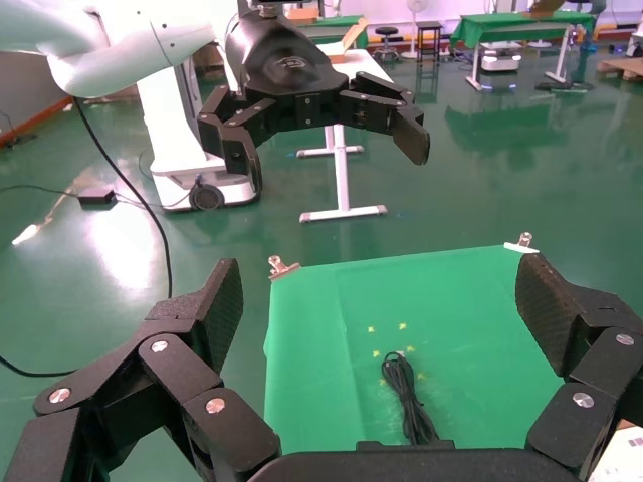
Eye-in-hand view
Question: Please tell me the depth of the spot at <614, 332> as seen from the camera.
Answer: 9.8 centimeters

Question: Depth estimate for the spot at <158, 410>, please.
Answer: 10.2 centimeters

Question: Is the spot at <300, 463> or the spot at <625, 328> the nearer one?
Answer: The spot at <300, 463>

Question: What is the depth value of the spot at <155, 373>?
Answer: 9.5 centimeters

